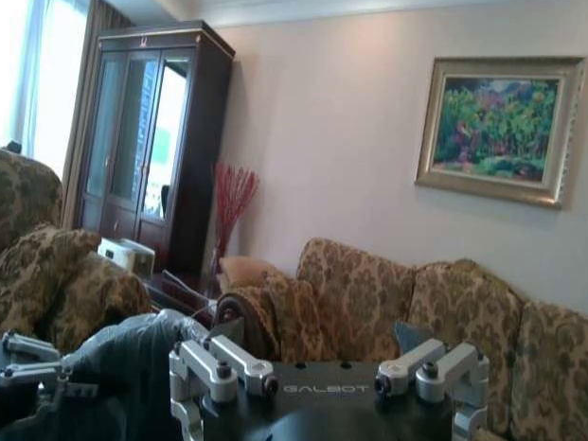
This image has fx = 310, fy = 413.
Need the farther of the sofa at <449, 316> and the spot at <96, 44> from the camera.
the spot at <96, 44>

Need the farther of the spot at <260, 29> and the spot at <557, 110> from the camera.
the spot at <260, 29>

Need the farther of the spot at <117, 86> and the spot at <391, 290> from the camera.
the spot at <117, 86>

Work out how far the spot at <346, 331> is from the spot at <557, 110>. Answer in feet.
5.0ft

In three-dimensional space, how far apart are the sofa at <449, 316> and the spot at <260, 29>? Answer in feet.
7.8ft

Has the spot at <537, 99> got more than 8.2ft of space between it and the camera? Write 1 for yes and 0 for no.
0

